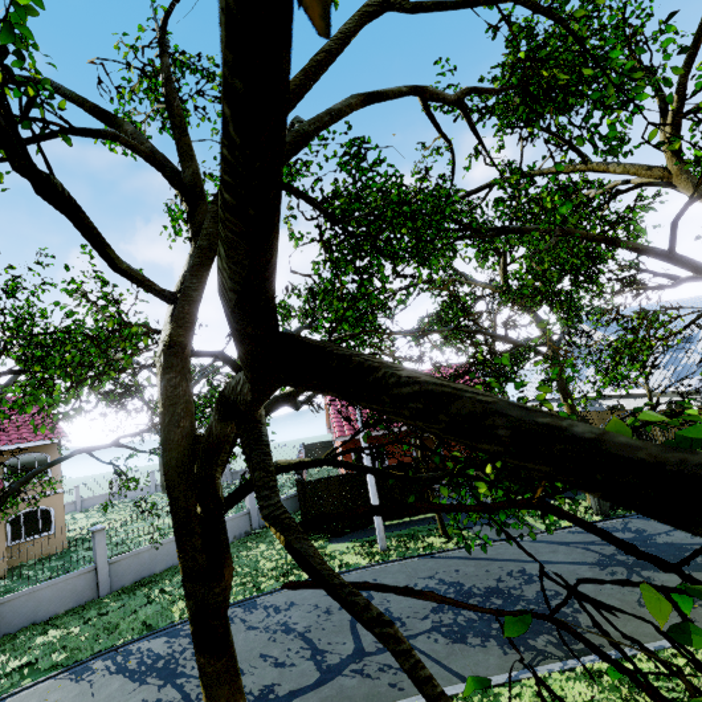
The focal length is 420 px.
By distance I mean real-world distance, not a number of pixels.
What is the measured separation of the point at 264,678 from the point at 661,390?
24739mm

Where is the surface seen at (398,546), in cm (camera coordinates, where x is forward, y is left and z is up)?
(1646, -171, -747)

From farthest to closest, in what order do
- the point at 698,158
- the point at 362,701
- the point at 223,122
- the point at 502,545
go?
1. the point at 502,545
2. the point at 362,701
3. the point at 698,158
4. the point at 223,122

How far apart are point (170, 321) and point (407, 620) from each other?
1015cm

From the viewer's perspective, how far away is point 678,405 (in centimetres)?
2533

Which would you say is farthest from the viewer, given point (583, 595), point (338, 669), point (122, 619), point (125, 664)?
point (122, 619)

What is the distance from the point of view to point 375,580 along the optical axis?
13.7 metres

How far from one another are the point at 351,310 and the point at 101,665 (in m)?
11.6

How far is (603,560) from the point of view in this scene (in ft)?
42.3

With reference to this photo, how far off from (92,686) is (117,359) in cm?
882

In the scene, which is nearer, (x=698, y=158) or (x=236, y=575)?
(x=698, y=158)

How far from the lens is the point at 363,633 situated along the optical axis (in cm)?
1069

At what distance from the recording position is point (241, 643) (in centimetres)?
1101

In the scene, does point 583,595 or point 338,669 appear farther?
point 338,669

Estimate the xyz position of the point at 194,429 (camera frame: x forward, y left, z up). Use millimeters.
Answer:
(4805, 1841, -915)

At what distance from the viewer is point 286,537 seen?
1.54m

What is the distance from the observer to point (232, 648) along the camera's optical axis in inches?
195

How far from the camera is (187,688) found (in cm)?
938

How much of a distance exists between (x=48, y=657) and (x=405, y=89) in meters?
16.6

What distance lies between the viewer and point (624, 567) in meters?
12.3

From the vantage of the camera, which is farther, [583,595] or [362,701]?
[362,701]

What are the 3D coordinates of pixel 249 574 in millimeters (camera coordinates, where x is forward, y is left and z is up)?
(15582, 3833, -8289)

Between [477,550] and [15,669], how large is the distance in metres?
14.3
